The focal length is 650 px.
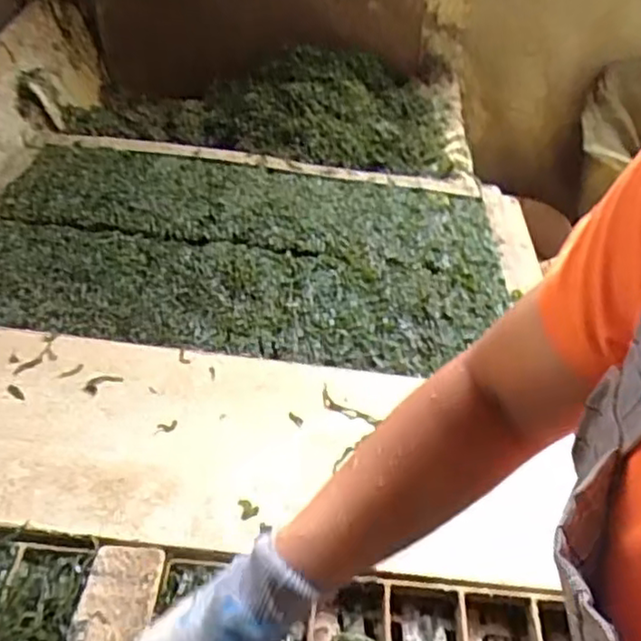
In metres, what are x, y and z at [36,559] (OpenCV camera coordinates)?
(-0.227, 0.190, 0.528)

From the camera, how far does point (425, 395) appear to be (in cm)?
40.9

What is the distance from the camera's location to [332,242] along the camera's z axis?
89.8cm

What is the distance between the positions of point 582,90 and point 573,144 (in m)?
0.162

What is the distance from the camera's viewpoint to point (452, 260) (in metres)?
0.908

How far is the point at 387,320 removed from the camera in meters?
0.793

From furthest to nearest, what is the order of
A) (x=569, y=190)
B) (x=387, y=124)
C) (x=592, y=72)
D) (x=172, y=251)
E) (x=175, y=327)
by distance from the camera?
(x=569, y=190)
(x=592, y=72)
(x=387, y=124)
(x=172, y=251)
(x=175, y=327)

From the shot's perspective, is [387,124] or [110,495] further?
[387,124]

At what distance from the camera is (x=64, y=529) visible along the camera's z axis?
53.9 cm

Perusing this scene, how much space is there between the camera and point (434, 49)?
61.57 inches

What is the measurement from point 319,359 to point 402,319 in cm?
12.4

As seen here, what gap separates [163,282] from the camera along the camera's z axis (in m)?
0.794

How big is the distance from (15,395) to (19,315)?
0.423 ft

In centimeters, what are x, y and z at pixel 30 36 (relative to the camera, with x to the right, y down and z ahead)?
(-58.1, -56.8, 126.9)

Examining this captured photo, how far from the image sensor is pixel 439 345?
77.4 cm

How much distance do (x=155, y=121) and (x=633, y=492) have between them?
1222 millimetres

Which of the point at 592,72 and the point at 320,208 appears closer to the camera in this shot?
the point at 320,208

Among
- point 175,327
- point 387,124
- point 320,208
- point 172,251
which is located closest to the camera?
point 175,327

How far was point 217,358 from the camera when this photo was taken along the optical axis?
28.08 inches

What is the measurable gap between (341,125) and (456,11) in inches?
21.77

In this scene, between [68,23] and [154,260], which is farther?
[68,23]

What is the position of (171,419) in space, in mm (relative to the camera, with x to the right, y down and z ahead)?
(-146, 97, 640)

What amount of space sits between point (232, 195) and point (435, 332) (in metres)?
0.367
